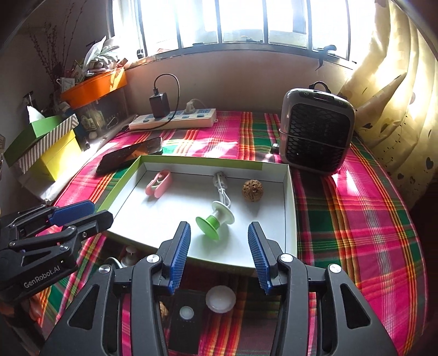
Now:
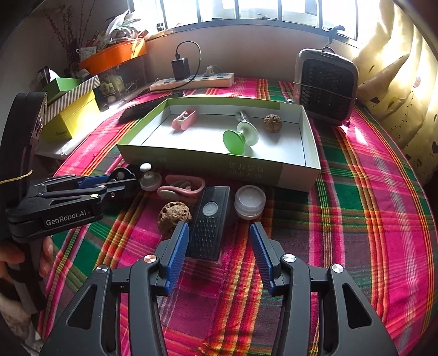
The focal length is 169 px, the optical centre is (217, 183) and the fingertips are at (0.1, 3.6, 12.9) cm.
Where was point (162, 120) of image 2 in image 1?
[137, 181]
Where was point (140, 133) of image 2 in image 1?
[115, 201]
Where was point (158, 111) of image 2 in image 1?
[132, 172]
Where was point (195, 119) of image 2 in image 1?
[171, 182]
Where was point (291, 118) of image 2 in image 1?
[275, 178]
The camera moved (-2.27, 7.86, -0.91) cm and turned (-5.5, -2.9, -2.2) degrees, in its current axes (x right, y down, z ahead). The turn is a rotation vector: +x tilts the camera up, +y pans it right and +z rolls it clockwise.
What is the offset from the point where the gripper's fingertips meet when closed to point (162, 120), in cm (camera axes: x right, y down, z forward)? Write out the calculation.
In image 1: (137, 181)
Lens distortion: too large to triangulate
Estimated depth ≈ 27.9 cm
Right of the camera ≈ -10.0 cm
Down from the camera ≈ -11.4 cm
Offset = (right, down, depth) - fingertips = (-10.0, -11.4, 27.9) - (0.1, 3.6, 12.9) = (-10.1, -15.0, 15.0) cm
Would the fingertips close on that exact spot? no
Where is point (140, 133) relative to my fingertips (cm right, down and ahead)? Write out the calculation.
In image 1: (115, 201)
Lens distortion: too large to triangulate
Estimated depth ≈ 23.3 cm
Right of the camera ≈ -11.9 cm
Down from the camera ≈ -7.7 cm
Offset = (right, down, depth) - fingertips = (-11.9, -7.7, 23.3) - (0.1, 3.6, 12.9) = (-12.0, -11.3, 10.4) cm
Would the fingertips close on that exact spot? no
